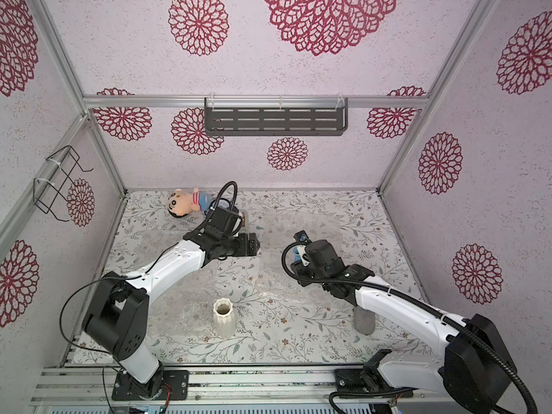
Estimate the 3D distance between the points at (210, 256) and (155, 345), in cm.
39.8
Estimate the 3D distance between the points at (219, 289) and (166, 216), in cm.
40.0
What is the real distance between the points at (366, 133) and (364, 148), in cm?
7.1
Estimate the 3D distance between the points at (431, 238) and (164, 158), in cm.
106.9
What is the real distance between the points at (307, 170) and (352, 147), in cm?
20.2
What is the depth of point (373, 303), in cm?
55.3
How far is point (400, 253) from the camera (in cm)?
103.3
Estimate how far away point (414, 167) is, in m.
1.069
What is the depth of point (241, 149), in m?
1.126
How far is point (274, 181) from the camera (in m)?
1.265
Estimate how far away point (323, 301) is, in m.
0.915
